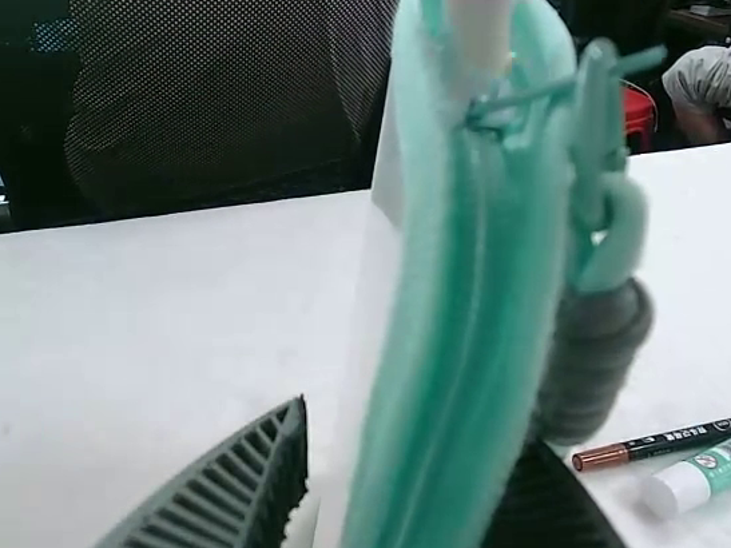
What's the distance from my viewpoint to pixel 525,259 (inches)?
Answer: 3.3 in
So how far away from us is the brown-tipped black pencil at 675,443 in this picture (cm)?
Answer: 30.5 cm
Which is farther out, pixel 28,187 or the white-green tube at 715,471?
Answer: pixel 28,187
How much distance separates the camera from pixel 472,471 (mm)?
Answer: 89 mm
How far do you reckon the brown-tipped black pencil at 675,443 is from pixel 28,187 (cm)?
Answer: 64.9 cm
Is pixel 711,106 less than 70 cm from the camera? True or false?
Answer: false
